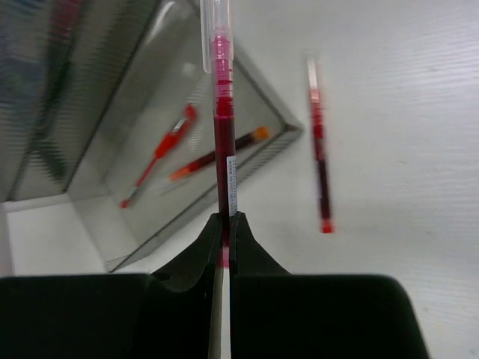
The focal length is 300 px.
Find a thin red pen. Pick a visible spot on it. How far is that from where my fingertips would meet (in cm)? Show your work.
Where the fingertips would meet: pixel (230, 220), depth ≈ 14.9 cm
Thin red pen: pixel (313, 67), depth ≈ 23.2 cm
Forward = object depth - fingertip depth = 23.2 - 14.9 = 8.3 cm
Right of the fingertips ≈ 6.2 cm
Down from the fingertips ≈ -10.9 cm
Distance = √(forward² + right² + down²) = √(8.3² + 6.2² + (-10.9)²) = 15.0 cm
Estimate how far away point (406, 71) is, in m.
0.202
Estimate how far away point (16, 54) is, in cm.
17.9
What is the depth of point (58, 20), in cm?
18.1
